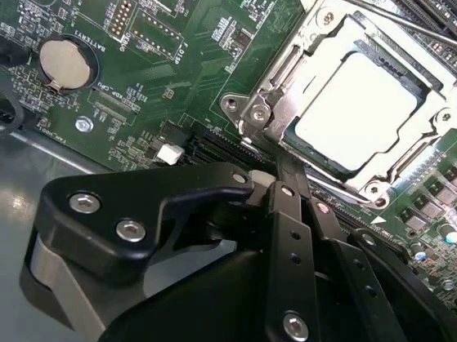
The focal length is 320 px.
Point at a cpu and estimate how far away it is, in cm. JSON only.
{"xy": [360, 110], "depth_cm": 14.2}
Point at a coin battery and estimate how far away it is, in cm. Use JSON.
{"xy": [66, 60], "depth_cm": 13.3}
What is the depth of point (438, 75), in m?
0.14
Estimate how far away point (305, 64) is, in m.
0.13
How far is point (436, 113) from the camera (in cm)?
14.5
